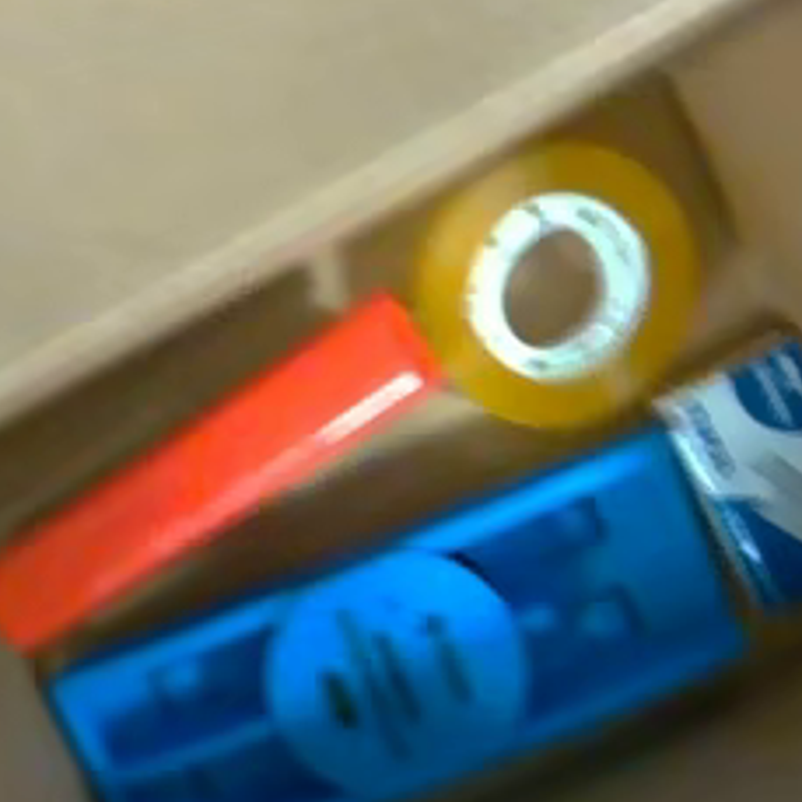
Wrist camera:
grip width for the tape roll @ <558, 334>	5.6 cm
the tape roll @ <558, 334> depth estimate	23.9 cm
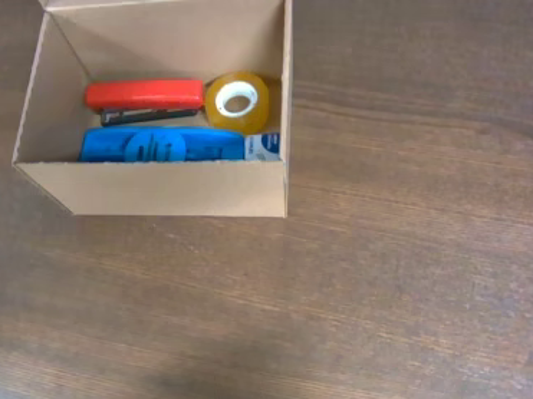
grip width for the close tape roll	5.5 cm
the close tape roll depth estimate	41.1 cm
